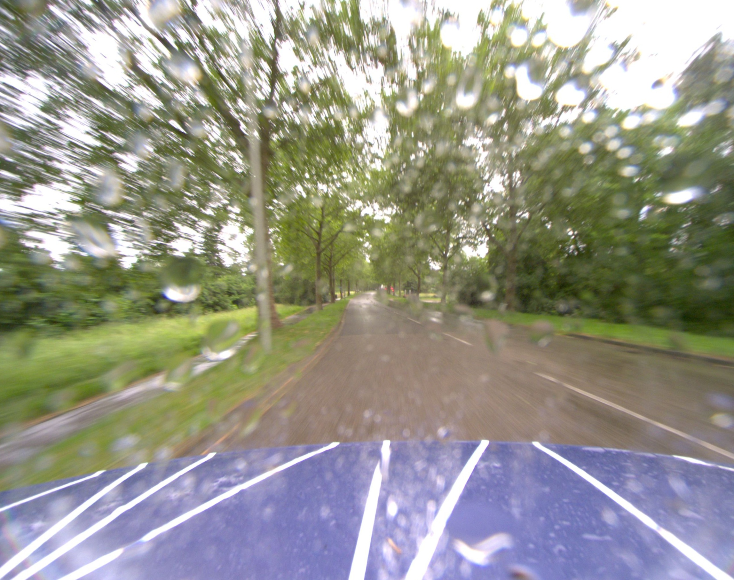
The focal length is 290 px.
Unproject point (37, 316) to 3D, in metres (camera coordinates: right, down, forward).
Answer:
(-20.33, 1.67, 19.68)

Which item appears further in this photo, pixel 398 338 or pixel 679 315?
pixel 679 315

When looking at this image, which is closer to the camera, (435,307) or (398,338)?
(398,338)

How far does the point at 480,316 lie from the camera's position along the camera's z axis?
15761mm

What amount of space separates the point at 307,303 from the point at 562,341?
5806cm

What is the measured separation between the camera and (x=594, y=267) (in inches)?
915

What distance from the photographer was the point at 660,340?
6568mm

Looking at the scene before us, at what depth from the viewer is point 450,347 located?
318 inches

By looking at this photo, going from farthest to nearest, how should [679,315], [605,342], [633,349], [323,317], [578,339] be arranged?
1. [323,317]
2. [679,315]
3. [578,339]
4. [605,342]
5. [633,349]

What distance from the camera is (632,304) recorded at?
14855 millimetres

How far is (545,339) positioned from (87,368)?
16.2m

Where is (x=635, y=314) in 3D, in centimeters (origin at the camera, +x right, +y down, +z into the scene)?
(1471, 132, 1480)

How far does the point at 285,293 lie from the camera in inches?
2521

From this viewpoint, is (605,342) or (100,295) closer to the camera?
(605,342)

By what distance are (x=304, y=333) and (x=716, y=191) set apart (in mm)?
17045

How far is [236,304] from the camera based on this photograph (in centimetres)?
4309

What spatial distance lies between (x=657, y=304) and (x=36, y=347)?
33.4 m

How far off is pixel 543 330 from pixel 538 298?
18.5 metres

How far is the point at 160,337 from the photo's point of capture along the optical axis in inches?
705

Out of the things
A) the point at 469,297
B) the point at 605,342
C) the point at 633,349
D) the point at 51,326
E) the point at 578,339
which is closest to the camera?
the point at 633,349

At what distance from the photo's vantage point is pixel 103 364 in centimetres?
1221

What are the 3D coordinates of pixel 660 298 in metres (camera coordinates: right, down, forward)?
(15.03, 0.41, 13.75)

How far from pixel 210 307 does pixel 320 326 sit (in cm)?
3104
